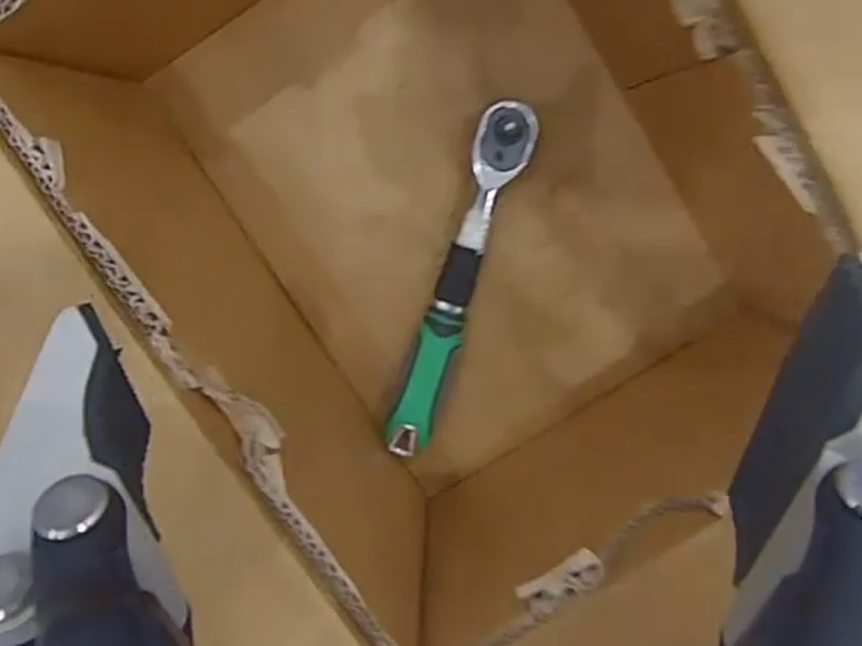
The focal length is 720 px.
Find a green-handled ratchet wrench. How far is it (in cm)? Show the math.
Pixel: (505, 134)
Opposite edges: (399, 456), (517, 101)
Span in the image = √((517 − 399)² + (456 − 101)²) = 374 px
Real span ≈ 20.7 cm
Depth = focal length × real span ÷ span in the image = 720 × 20.7 ÷ 374 = 39.9 cm
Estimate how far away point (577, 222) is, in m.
0.404
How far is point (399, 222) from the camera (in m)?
0.400
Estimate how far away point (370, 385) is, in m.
0.412
